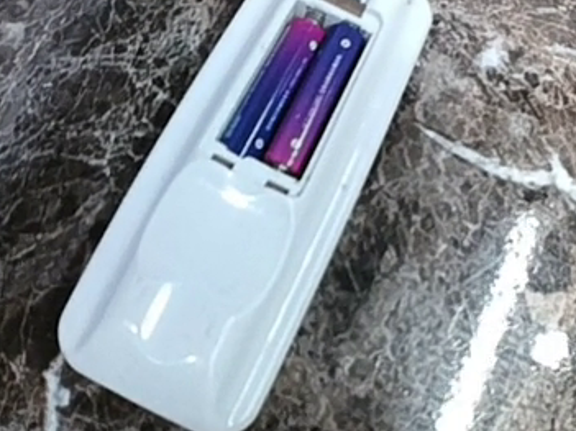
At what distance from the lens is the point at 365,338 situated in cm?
13.9

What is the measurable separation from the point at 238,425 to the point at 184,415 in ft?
0.039

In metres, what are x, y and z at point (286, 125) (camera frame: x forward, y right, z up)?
(0.130, 0.000, 0.021)

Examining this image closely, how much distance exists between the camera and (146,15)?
0.509 feet

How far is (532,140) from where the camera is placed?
0.161 meters

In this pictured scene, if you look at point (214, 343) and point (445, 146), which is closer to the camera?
point (214, 343)

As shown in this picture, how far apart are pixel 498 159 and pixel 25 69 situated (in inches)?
5.51

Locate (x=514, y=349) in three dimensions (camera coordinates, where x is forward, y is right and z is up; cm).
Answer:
(14.3, 6.2, -3.7)

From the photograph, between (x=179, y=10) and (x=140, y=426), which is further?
(x=179, y=10)

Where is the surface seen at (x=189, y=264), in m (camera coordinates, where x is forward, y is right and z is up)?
(0.118, -0.021, -0.010)

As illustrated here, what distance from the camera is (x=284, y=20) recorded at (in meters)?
0.138

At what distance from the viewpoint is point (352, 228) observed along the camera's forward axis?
5.74 inches

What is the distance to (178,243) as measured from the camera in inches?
4.70

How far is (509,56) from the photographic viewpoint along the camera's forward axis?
16.8 cm

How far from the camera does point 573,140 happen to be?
16.3 centimetres

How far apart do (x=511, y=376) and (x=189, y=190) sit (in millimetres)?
98

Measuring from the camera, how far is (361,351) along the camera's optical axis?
138 millimetres

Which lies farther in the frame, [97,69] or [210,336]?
[97,69]

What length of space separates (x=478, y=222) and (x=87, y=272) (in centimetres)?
10.3

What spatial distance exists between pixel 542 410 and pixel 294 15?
0.416 ft

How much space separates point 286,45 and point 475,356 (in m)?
0.095
